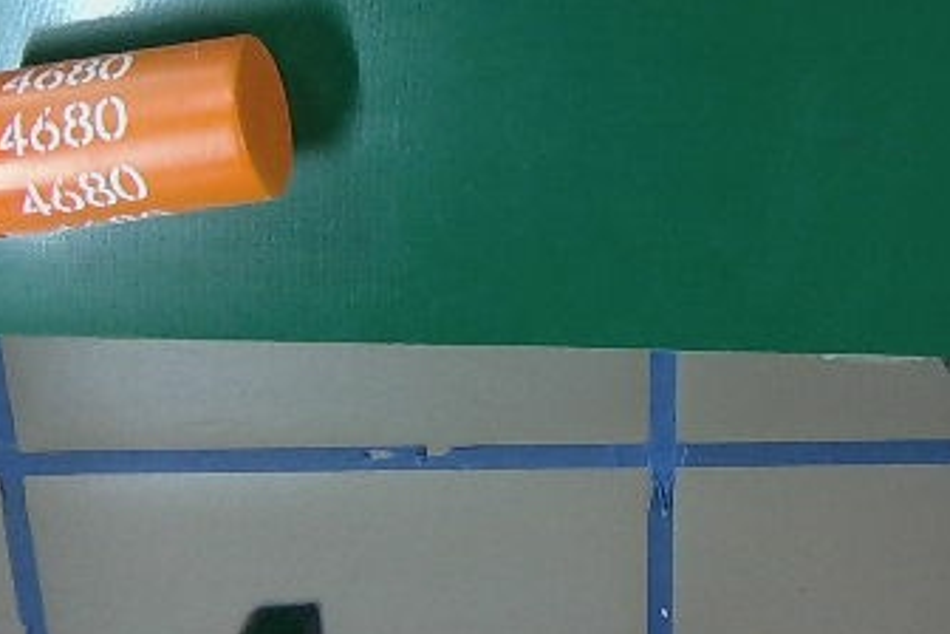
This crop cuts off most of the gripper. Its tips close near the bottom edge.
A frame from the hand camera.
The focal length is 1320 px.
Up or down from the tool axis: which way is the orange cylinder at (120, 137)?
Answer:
Up
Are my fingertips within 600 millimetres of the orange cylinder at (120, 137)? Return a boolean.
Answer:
True
